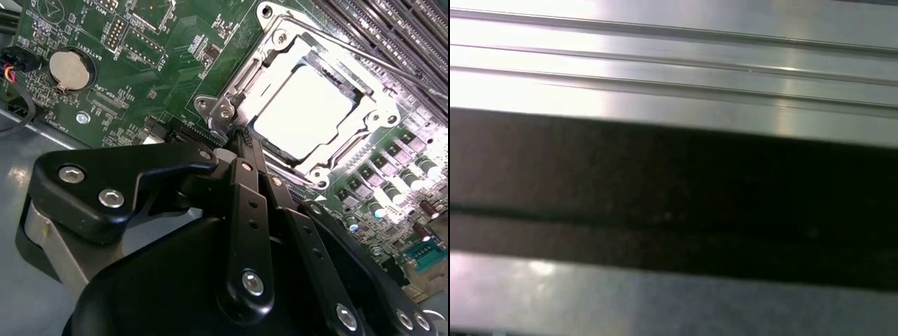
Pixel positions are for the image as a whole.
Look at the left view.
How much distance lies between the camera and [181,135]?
161 millimetres

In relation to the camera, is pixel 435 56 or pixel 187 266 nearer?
pixel 187 266

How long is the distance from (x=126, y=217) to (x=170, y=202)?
0.127 ft

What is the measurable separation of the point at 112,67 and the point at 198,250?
11.6 centimetres

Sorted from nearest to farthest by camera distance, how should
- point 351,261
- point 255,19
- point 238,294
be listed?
point 238,294
point 351,261
point 255,19

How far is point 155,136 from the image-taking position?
0.149 m

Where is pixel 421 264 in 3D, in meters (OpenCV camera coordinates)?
(0.154, 0.077, 0.213)

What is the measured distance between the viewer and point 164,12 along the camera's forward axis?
133mm

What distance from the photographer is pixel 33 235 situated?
0.255 ft

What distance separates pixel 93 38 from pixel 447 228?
0.832ft

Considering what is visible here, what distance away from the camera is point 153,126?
146 mm

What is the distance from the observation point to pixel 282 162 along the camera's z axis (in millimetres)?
170

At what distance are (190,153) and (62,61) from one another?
8.8cm

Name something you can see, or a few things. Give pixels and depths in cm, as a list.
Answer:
- pale silver square cpu (303, 112): 15.1 cm

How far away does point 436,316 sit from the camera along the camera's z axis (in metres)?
0.192

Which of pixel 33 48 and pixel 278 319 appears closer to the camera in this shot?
pixel 278 319

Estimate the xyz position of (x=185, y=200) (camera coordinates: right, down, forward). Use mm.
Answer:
(-15, 14, 112)

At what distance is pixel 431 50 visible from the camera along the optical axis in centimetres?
13.9
